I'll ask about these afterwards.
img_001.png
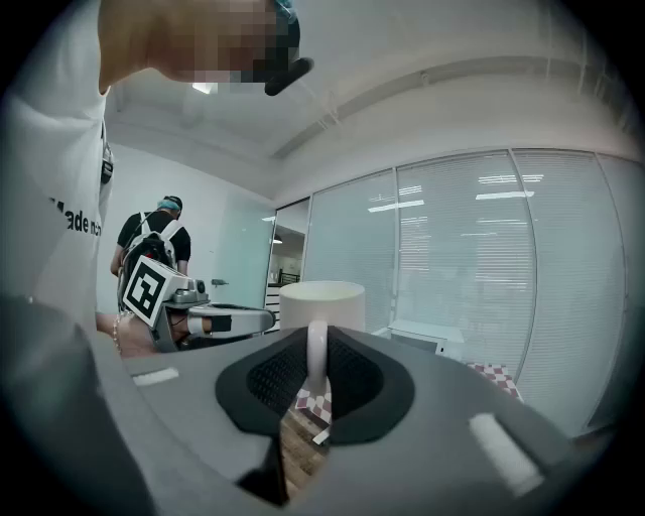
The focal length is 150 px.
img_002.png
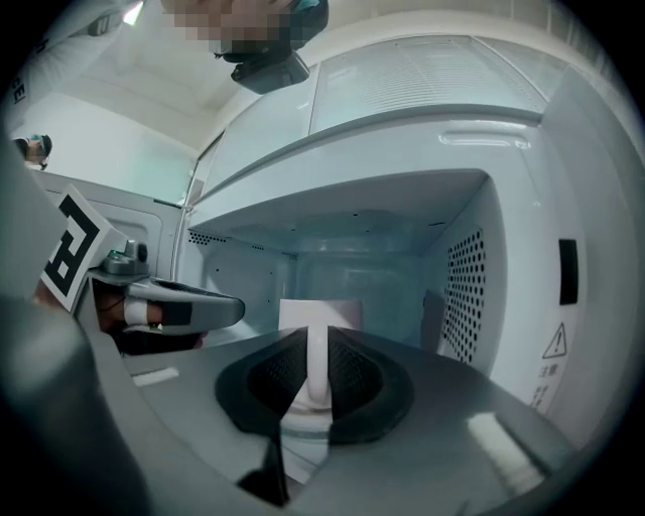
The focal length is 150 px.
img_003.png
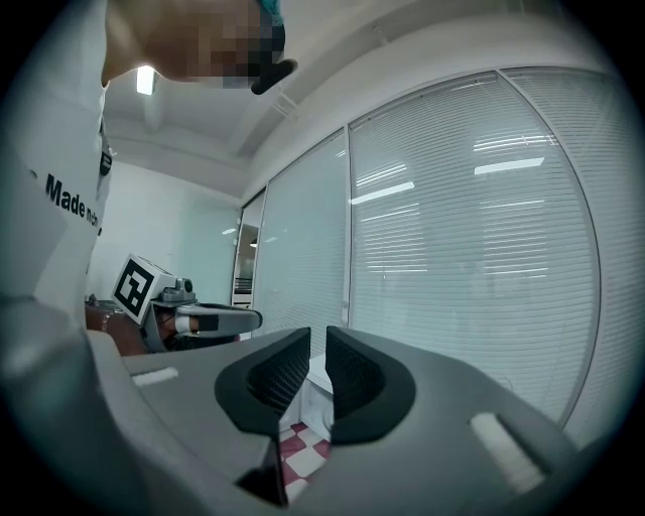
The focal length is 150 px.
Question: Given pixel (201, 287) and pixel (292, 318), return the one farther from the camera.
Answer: Pixel (201, 287).

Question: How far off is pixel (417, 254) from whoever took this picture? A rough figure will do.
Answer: About 0.6 m.

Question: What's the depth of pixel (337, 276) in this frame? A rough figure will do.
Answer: About 0.9 m.

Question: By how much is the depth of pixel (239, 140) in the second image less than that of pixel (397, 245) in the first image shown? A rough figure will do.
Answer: 0.4 m.

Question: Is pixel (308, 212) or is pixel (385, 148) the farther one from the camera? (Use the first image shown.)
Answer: Pixel (308, 212).

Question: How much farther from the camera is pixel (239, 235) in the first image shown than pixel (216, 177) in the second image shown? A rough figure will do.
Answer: 1.4 m.

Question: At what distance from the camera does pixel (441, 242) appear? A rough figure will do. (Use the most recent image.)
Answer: About 0.6 m.

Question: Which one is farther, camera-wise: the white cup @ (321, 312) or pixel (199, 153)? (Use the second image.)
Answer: Pixel (199, 153).

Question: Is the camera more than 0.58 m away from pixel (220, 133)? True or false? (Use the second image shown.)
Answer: True.

